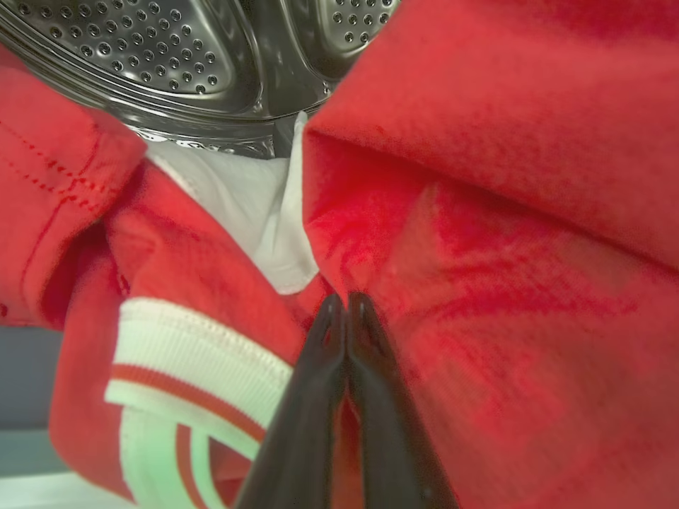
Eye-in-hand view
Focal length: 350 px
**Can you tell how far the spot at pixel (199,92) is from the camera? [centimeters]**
34 cm

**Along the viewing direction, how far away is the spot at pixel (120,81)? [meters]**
0.33 m

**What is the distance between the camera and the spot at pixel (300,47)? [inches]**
13 in

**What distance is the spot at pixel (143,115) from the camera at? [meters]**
0.34 m

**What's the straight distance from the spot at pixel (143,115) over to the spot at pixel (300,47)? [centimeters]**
17 cm

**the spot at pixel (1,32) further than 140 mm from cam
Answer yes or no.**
Yes

